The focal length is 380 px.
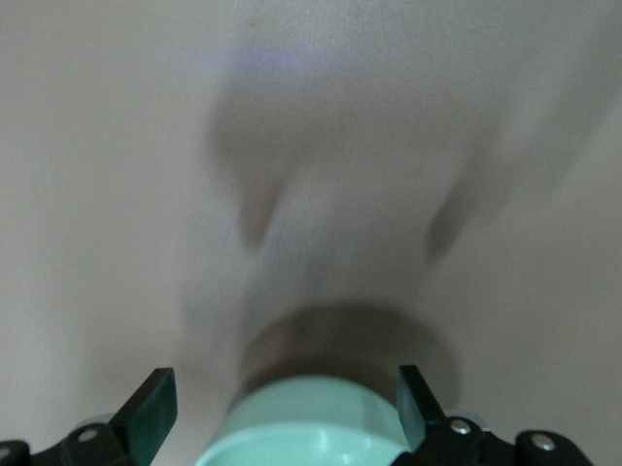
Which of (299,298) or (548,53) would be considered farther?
(299,298)

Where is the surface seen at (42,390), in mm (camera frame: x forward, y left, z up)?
(248, 180, -104)

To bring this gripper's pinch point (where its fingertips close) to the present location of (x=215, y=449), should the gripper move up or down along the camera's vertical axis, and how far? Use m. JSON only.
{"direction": "down", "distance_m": 0.045}

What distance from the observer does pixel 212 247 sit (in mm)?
193

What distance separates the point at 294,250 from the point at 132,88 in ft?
0.341

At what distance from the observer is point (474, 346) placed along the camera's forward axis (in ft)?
0.685

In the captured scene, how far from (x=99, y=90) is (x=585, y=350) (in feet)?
0.910

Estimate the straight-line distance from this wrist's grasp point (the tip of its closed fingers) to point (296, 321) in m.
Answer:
0.047

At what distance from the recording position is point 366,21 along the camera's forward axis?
5.73 inches

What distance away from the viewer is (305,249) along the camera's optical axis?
7.49 inches

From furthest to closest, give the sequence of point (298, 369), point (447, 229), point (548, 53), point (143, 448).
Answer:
point (298, 369)
point (447, 229)
point (548, 53)
point (143, 448)

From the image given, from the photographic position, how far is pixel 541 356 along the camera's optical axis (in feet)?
0.685

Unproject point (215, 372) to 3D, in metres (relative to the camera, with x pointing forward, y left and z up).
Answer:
(0.229, 0.060, -0.084)

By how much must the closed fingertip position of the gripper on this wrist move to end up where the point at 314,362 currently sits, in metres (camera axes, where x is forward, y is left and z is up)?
(0.057, -0.011, -0.016)

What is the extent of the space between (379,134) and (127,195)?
124mm

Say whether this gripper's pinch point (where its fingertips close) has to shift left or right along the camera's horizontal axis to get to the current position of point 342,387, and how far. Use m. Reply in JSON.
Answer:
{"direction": "right", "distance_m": 0.027}

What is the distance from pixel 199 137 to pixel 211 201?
0.031m

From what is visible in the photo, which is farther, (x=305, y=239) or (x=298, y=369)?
(x=298, y=369)

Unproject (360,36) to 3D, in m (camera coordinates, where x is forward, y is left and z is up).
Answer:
(0.148, -0.018, 0.079)

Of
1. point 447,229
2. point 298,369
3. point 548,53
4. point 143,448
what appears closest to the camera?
point 143,448

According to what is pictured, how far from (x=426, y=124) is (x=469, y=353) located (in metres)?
0.132

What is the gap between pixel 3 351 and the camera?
234 mm

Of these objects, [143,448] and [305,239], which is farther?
[305,239]

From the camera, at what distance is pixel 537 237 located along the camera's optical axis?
17.9 cm

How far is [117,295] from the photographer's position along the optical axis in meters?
0.210

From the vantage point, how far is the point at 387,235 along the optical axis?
0.604 ft

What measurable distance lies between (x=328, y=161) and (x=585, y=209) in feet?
0.395
